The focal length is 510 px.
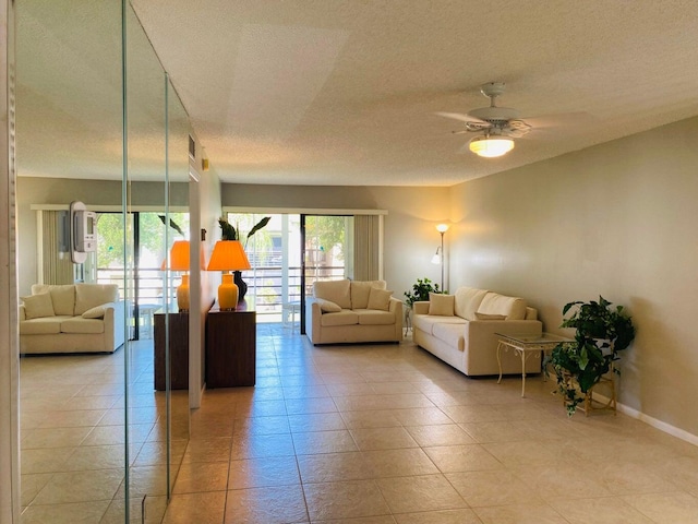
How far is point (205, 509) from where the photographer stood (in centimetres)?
274

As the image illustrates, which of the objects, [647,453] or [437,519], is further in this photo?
[647,453]

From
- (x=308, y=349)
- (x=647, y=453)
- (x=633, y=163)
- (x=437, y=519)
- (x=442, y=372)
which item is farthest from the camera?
(x=308, y=349)

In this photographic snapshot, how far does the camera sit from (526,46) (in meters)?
2.47

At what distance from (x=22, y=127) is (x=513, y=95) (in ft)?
9.49

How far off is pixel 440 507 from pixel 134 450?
164cm

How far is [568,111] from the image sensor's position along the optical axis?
12.0 ft

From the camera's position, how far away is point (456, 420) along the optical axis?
13.7 ft

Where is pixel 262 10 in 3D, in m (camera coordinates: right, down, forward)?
(-0.36, -1.05, 2.12)

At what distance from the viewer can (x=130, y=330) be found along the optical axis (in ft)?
6.48

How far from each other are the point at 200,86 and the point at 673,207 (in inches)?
141

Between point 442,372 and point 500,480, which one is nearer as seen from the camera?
point 500,480

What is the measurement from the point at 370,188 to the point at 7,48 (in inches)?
297

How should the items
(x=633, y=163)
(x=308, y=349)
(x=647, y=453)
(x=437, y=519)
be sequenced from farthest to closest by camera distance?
(x=308, y=349), (x=633, y=163), (x=647, y=453), (x=437, y=519)

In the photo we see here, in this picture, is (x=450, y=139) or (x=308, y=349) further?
(x=308, y=349)

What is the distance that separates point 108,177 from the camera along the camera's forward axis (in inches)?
65.0

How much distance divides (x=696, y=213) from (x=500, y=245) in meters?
3.08

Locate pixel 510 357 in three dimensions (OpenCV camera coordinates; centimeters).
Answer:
(177, 104, 558)

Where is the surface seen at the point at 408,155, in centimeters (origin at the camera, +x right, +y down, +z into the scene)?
(65, -116, 554)

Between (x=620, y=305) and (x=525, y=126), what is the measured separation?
2.17m

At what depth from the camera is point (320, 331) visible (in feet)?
23.6

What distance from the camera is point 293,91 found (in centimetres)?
320

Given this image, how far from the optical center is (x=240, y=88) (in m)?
3.15
